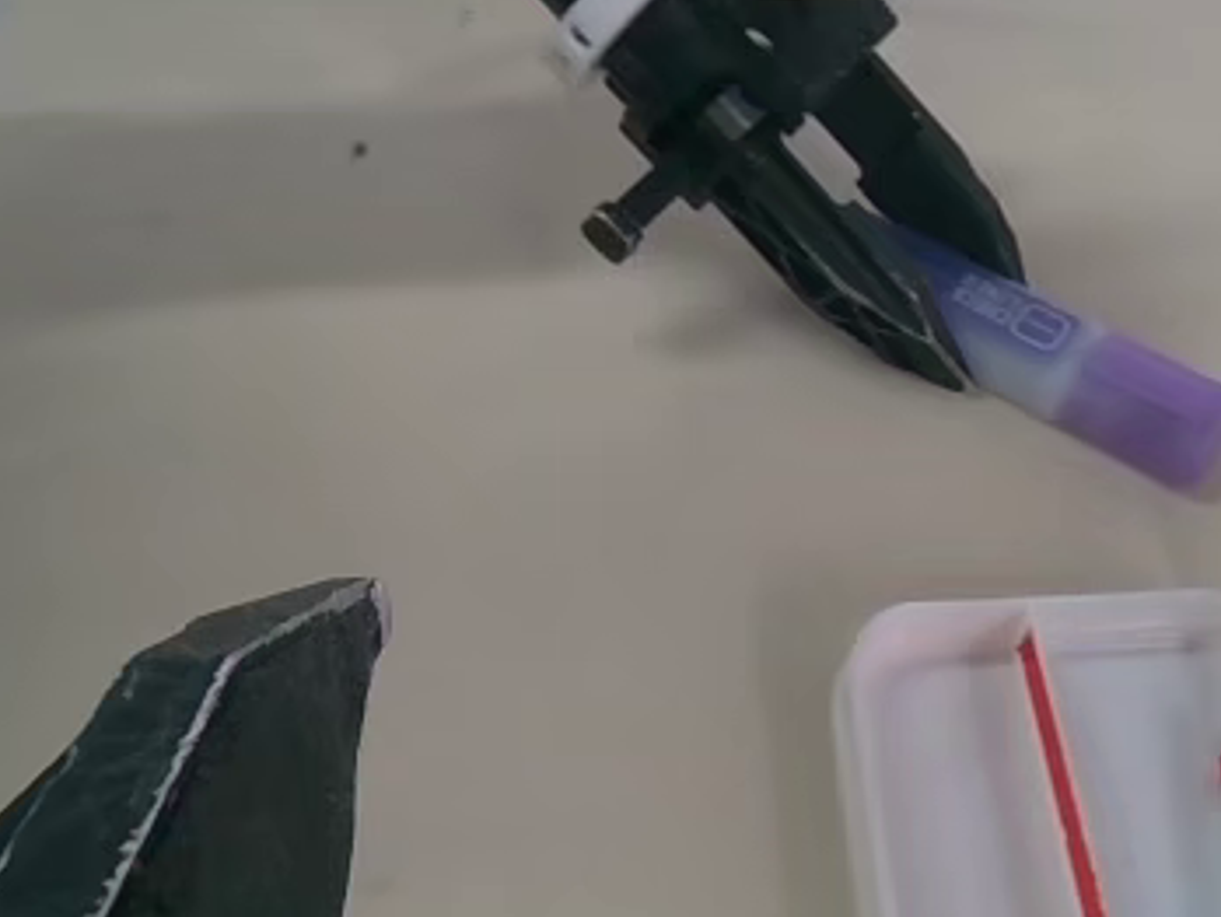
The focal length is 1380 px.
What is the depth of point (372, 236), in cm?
33.7
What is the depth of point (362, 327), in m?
0.320
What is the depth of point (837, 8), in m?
0.279
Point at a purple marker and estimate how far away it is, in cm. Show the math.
Location: (1051, 362)
Edge pixels: (1022, 407), (1069, 313)
Apparent size = √((1069 − 1022)² + (407 − 313)²) = 105 px
Physical size ≈ 2.5 cm
Depth = focal length × physical size / apparent size = 1380 × 2.5 / 105 = 32.9 cm
